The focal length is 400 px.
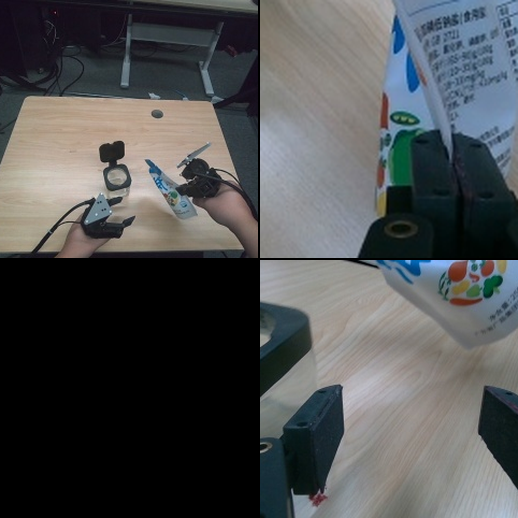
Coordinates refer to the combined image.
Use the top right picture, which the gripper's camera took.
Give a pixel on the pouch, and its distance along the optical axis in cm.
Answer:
(464, 25), 10.4 cm

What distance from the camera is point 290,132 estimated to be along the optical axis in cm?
24.2

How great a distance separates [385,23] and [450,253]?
0.183 m

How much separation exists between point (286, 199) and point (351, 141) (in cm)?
5.1

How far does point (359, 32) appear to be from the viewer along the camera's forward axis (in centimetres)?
24.3

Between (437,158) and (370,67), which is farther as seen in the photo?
(370,67)

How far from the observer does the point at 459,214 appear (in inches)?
3.26

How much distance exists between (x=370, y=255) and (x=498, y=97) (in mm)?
83

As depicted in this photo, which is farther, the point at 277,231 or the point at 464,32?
the point at 277,231

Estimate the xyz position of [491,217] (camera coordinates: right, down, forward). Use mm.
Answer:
(20, 18, 78)

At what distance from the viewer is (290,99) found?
0.799ft

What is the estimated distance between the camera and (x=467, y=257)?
0.080m

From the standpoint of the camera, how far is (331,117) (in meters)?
0.240

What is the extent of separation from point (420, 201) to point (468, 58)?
4.8cm

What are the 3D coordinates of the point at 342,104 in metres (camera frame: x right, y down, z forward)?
(-0.027, -0.014, 0.240)

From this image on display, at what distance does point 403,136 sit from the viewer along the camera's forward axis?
0.148 meters

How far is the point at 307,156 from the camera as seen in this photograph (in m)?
0.239

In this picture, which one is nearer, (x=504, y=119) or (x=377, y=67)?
(x=504, y=119)
